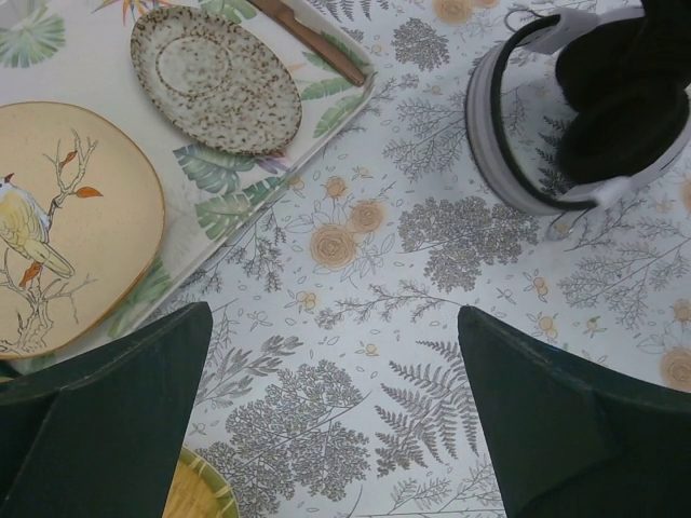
1. Turn this picture through a half turn: is the headphones @ column 499, row 151 then on the right or left of it?
Left
2. Would the centre of the photo get closer to the headphones @ column 499, row 151 if the headphones @ column 499, row 151 were nudged slightly rightward?
No
